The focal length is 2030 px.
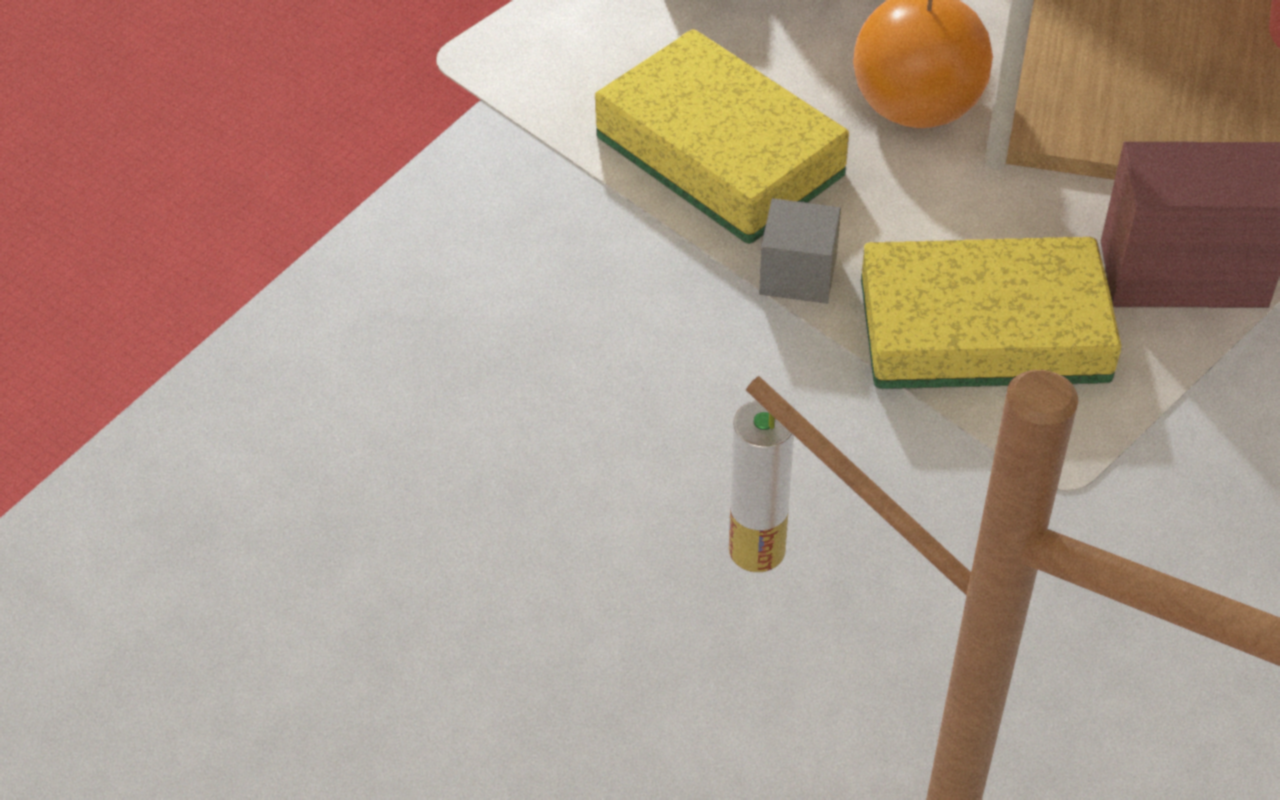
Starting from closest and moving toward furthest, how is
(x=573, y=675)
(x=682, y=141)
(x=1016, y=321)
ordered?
(x=573, y=675)
(x=1016, y=321)
(x=682, y=141)

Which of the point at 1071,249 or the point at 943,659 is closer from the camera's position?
the point at 943,659

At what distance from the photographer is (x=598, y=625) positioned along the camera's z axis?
865mm

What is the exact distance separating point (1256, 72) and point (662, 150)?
321mm

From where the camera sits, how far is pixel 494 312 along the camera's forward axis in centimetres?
98.0

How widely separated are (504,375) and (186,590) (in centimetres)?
18.0

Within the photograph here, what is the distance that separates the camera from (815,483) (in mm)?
912

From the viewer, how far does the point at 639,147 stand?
1.028 m

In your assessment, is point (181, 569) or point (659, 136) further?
point (659, 136)

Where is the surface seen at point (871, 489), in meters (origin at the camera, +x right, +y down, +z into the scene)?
(0.066, 0.025, 0.576)

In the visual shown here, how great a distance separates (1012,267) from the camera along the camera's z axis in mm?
958

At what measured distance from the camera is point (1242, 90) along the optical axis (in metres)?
1.057

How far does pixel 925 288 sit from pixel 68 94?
168.3cm

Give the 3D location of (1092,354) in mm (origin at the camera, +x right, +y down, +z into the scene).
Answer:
(207, -21, 927)

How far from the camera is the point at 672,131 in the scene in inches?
39.87

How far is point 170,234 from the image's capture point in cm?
224.4

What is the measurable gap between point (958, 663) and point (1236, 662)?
1.015ft
